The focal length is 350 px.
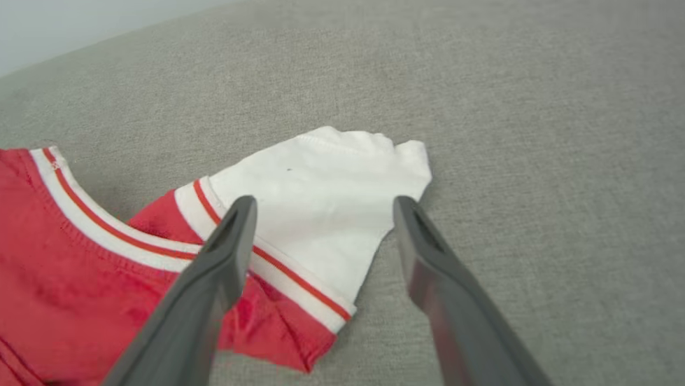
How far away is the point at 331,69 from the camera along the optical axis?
0.860 feet

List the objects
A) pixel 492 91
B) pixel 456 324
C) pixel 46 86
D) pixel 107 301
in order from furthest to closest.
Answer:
1. pixel 46 86
2. pixel 492 91
3. pixel 107 301
4. pixel 456 324

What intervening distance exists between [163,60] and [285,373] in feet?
1.03

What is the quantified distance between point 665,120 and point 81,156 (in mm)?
406

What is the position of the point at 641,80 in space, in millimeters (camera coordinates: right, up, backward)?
(181, 69, -211)

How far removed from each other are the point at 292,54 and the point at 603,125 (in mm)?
223

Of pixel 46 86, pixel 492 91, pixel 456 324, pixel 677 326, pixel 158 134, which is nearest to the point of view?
pixel 456 324

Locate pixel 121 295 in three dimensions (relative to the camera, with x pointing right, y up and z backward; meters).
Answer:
(-0.112, -0.052, -0.166)

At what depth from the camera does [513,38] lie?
0.25m

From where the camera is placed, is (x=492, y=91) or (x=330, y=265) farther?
(x=492, y=91)

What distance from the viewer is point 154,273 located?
15.8 cm

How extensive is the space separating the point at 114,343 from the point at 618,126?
0.29m

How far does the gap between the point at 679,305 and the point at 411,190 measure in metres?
0.12

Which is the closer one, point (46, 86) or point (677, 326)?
point (677, 326)

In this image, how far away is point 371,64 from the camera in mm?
257

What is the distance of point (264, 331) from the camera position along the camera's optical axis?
15.8cm

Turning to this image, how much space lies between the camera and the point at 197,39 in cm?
33.8

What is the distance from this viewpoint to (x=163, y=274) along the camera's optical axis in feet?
0.52

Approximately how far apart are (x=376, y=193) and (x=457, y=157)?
5.8 cm

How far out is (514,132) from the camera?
0.21 metres

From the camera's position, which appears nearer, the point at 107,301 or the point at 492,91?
the point at 107,301

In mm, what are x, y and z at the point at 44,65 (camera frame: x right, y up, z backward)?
(-398, 170, -416)

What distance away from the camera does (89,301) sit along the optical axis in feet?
0.54
